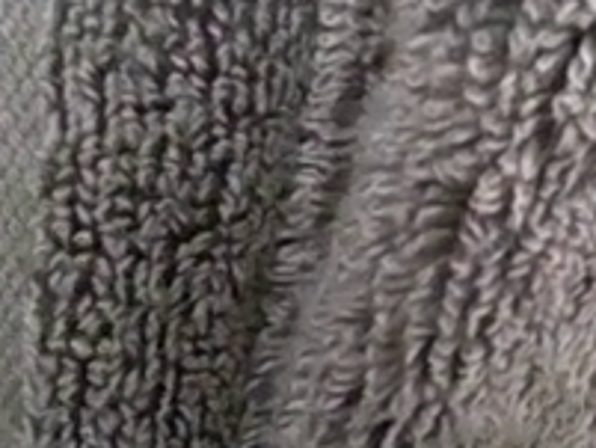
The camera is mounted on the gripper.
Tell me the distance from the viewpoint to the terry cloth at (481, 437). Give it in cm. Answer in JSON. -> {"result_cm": 9.8}
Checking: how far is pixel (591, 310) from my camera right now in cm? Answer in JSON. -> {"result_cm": 9.9}
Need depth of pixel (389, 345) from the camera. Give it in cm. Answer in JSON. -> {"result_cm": 9.7}
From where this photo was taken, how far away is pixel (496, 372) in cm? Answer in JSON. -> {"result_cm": 9.7}
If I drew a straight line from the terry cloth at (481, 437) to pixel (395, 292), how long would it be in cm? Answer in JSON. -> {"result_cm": 1.8}
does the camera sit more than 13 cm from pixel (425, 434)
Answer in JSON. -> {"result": false}
